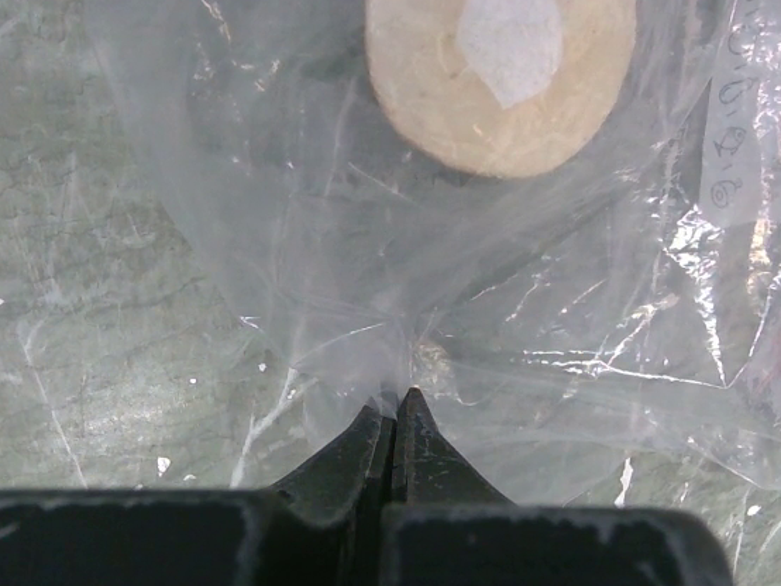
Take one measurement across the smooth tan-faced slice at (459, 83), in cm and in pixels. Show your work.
True size ≈ 7.1 cm
Edges: (372, 83), (622, 83)
Size in pixels = 622 - 372 = 250 px
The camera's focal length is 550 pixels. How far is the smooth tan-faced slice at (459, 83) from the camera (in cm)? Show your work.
Depth = focal length × true size / size in pixels = 550 × 7.1 / 250 = 15.6 cm
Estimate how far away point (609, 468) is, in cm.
25.1
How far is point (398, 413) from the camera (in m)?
0.12
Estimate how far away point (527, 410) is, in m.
0.23
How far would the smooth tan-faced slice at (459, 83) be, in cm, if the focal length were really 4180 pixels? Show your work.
Depth = focal length × true size / size in pixels = 4180 × 7.1 / 250 = 118.7 cm
